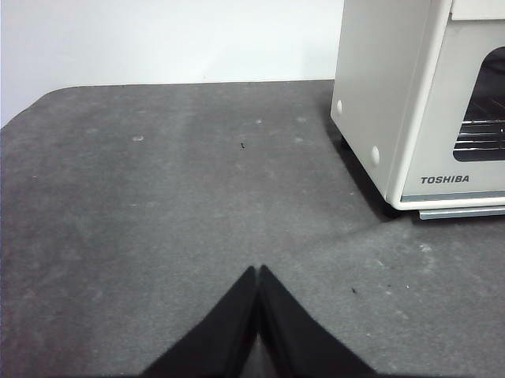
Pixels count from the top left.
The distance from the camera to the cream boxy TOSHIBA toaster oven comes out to 25.8 centimetres.
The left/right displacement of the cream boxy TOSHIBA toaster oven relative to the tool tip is 11.3 centimetres right.
